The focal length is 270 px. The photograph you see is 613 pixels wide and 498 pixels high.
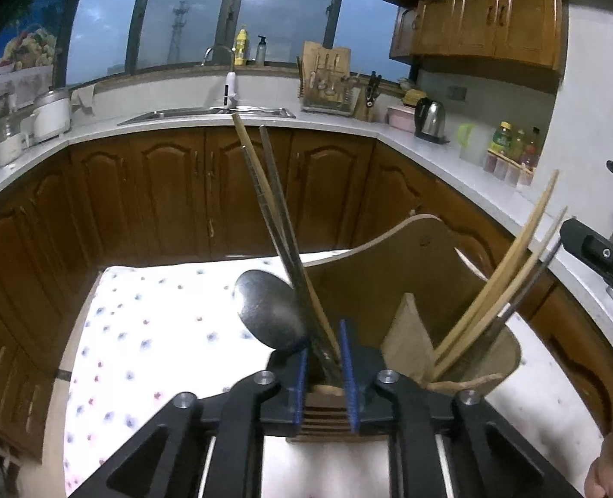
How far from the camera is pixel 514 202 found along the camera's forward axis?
0.552m

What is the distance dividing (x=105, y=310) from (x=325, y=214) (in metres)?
1.013

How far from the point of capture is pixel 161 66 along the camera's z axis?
116.0cm

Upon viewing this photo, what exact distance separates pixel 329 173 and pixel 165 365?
38.78 inches

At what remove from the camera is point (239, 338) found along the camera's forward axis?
27.7 centimetres

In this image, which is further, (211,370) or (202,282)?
(202,282)

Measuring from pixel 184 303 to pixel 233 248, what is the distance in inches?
36.57

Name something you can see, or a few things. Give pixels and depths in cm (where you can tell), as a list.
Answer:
- wooden utensil holder [411, 274]
- spoon [268, 308]: 9.5 cm

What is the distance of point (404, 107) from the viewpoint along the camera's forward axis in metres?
1.316

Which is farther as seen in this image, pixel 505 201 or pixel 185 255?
pixel 185 255

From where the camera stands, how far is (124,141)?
2.711 feet

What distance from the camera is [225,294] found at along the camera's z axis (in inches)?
12.93

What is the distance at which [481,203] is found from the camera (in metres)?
0.501

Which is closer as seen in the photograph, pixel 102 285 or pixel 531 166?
pixel 102 285

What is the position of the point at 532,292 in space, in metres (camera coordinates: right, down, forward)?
(0.428, 0.079, 0.364)

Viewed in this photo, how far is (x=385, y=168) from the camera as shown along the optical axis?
979 mm

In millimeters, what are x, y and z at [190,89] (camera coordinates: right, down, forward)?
(-663, -893, 1195)

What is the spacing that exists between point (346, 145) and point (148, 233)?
96.4 centimetres
